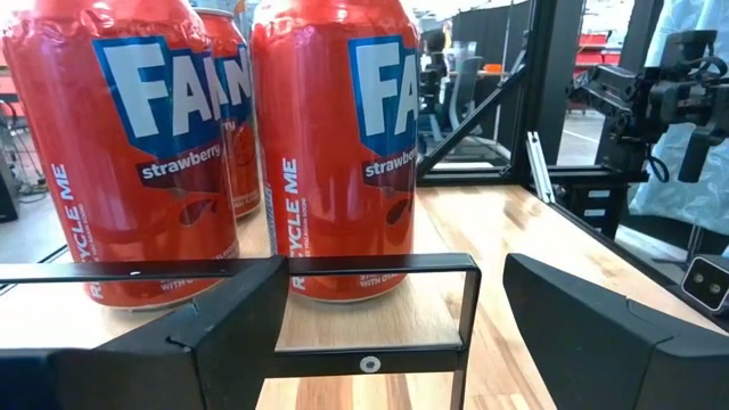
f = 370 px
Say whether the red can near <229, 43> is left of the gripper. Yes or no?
yes
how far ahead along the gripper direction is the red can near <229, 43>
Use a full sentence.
The along-axis distance from the fingertips to the red can near <229, 43> works out to 126mm.
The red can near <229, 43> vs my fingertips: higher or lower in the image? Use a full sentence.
The red can near <229, 43> is higher in the image.
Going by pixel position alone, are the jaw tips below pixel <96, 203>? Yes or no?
Yes.
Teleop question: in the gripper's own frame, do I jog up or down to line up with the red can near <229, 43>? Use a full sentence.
For pointing at the red can near <229, 43>, the required vertical shift in the end effector's frame is up.
